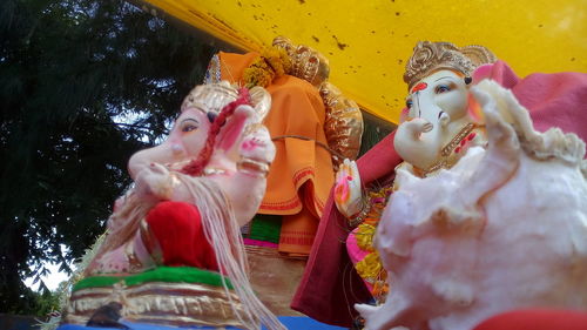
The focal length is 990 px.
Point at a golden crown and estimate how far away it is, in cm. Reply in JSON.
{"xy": [444, 60], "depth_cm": 109.3}
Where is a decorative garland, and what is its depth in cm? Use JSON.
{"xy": [366, 244], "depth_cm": 105.9}
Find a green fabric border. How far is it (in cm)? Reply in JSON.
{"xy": [157, 277], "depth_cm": 80.9}
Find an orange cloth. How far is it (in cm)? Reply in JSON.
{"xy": [294, 155], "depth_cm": 126.9}
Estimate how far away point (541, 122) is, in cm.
87.9
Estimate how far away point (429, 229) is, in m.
0.70
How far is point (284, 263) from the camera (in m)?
1.23
